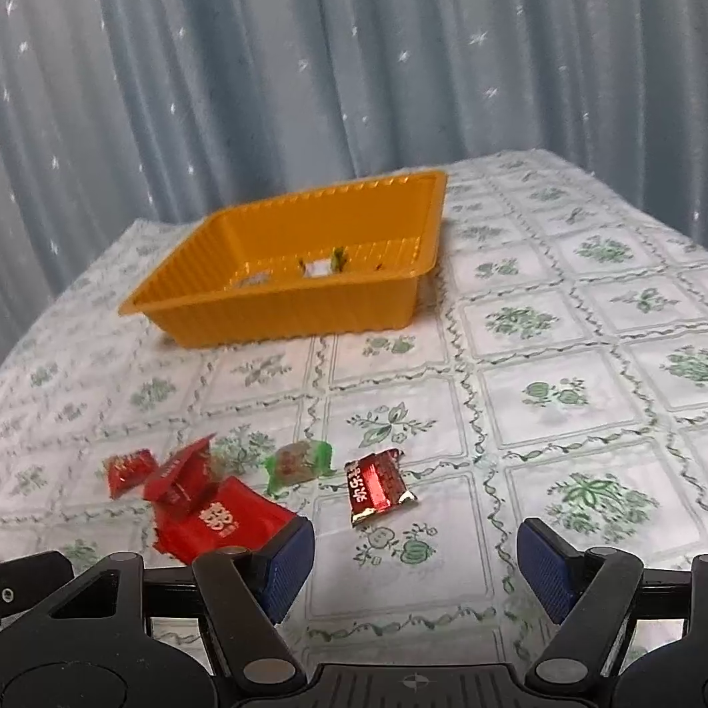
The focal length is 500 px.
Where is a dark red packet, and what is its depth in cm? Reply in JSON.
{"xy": [378, 485], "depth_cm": 24.5}
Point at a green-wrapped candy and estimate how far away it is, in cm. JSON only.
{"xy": [298, 464], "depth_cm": 28.4}
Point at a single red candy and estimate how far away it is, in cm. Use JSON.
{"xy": [128, 471], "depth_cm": 28.7}
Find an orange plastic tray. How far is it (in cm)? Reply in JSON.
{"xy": [163, 281], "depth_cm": 41.6}
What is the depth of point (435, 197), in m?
0.405
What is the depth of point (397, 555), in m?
0.226
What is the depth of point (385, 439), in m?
0.289
